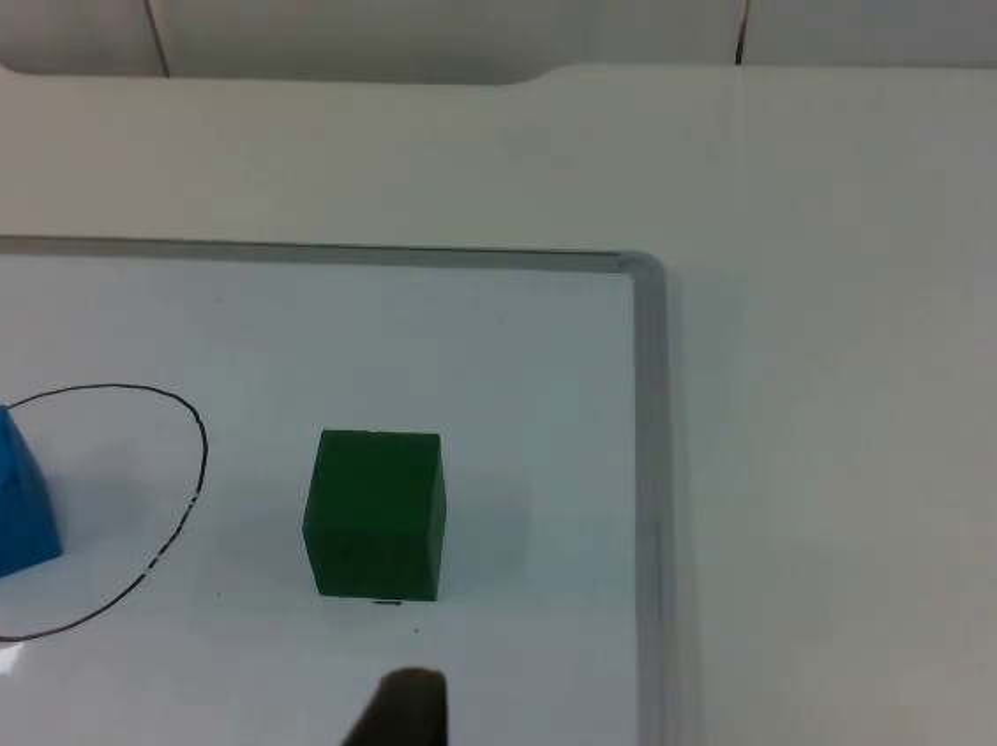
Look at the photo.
(1) Grasp planning: width of the green cube? (Unit: meters) No need to be exact.
Solution: about 0.05 m
(2) Tell me the distance from the viewpoint to the green cube. (Unit: meters) No need to be exact.
Solution: about 0.40 m
